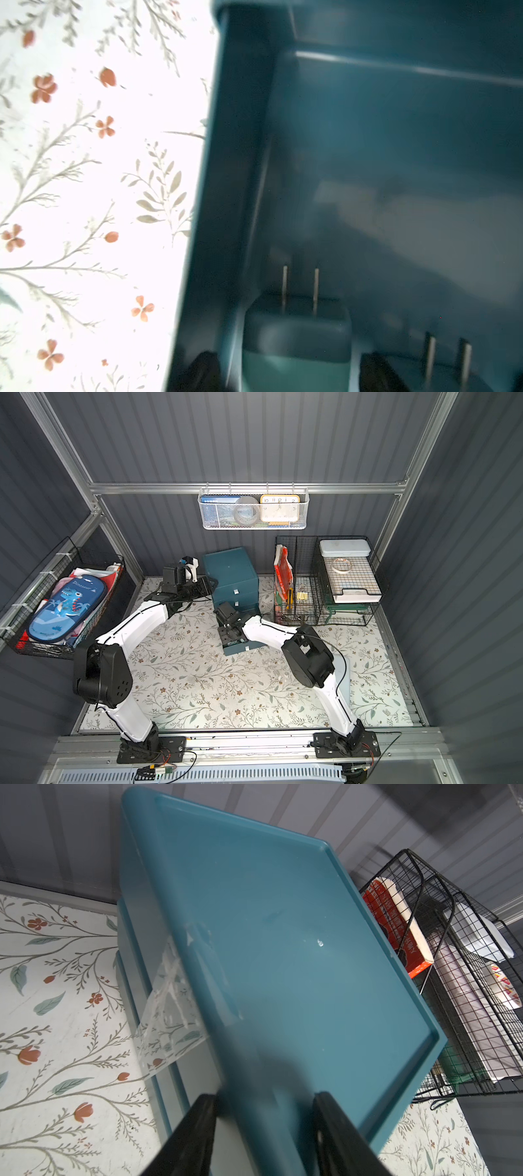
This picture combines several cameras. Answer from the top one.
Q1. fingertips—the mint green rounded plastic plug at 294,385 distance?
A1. 8 millimetres

